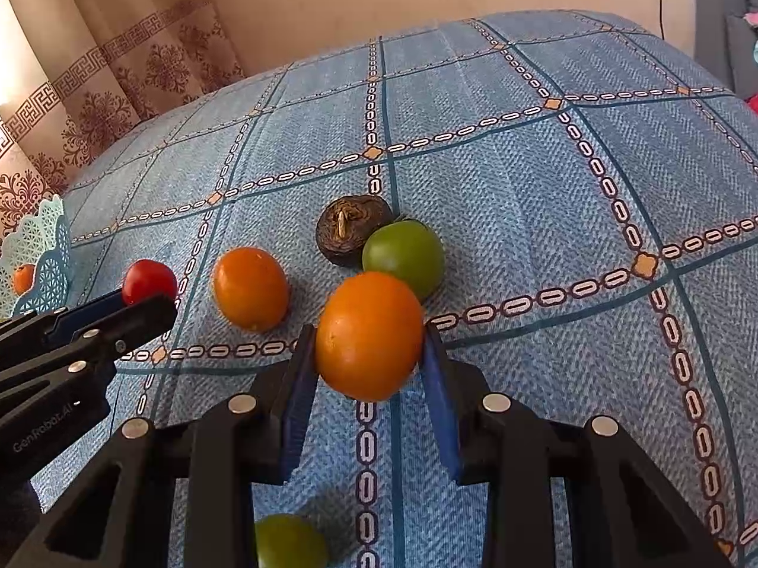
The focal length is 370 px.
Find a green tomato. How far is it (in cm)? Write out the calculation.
Location: (407, 249)
Edges: (372, 235), (443, 273)
Span in pixels = √((443 - 372)² + (273 - 235)²) = 81 px
Actual span ≈ 3.4 cm
Distance from the camera = focal length × actual span / span in pixels = 370 × 3.4 / 81 = 15.5 cm
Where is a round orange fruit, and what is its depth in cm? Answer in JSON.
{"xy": [370, 322], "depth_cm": 10.8}
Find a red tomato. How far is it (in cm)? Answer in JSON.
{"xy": [146, 279], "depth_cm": 15.0}
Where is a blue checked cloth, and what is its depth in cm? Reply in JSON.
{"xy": [647, 263], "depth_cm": 12.7}
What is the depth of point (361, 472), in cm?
11.6
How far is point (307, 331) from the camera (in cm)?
11.7
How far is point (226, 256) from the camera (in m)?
0.167
